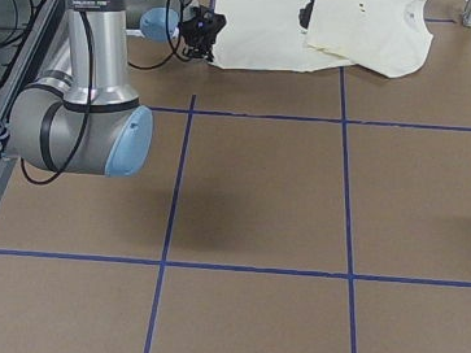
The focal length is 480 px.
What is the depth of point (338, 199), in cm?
111.1
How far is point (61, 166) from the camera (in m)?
0.754
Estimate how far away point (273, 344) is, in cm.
93.2
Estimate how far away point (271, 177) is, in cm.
114.7
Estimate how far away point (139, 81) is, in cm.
131.6
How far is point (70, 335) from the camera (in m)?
0.940
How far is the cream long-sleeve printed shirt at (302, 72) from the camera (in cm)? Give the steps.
Endpoints: (210, 66), (395, 78)
Actual size ≈ 51.2 cm
Apparent size = √((395 − 210)² + (78 − 66)²) = 185 px
Distance from the camera = focal length × actual size / apparent size = 480 × 51.2 / 185 = 132.8 cm
